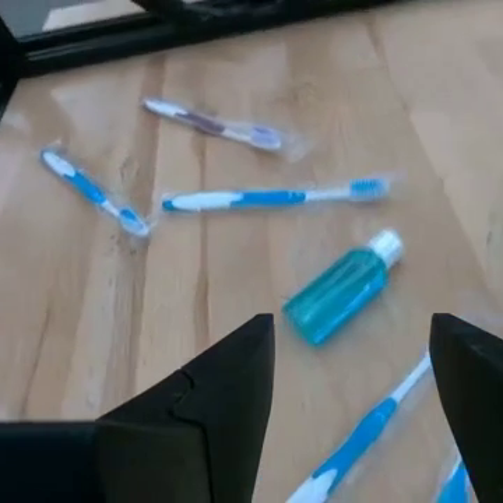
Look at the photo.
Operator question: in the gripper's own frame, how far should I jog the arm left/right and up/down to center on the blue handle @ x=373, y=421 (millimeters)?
Right by 24 millimeters, down by 116 millimeters.

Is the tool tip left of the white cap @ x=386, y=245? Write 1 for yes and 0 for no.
1

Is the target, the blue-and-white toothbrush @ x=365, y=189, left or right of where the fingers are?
Right.

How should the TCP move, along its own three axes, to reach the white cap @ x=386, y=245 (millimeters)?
Right by 40 millimeters, down by 44 millimeters, forward by 185 millimeters.

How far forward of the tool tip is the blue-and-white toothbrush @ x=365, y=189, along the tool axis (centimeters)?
23.9 centimeters.

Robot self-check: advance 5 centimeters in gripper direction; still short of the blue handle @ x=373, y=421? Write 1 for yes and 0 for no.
1

